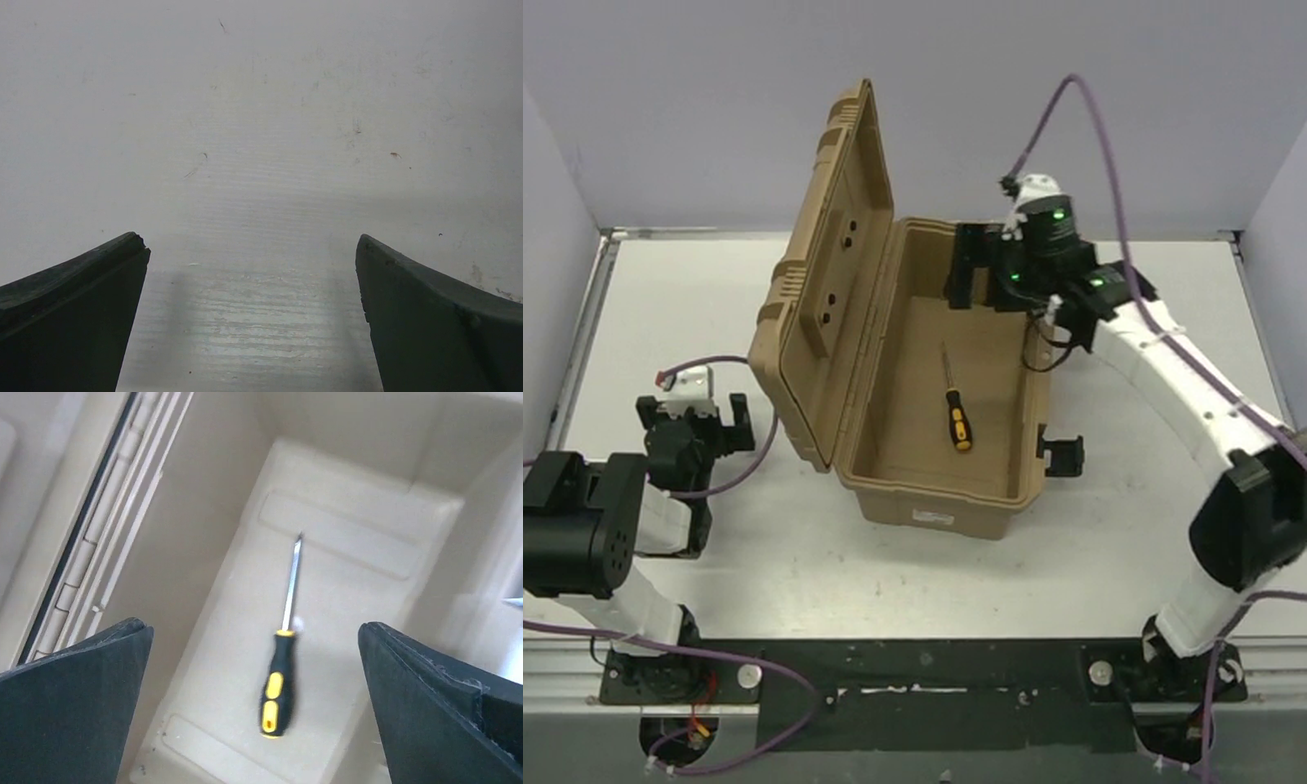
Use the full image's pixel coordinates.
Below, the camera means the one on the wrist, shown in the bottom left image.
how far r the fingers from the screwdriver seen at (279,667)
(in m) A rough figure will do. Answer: 0.22 meters.
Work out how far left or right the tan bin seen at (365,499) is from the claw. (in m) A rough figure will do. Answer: Right: 0.11 meters.
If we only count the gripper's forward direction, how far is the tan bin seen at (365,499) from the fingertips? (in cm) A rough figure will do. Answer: 21 centimeters.
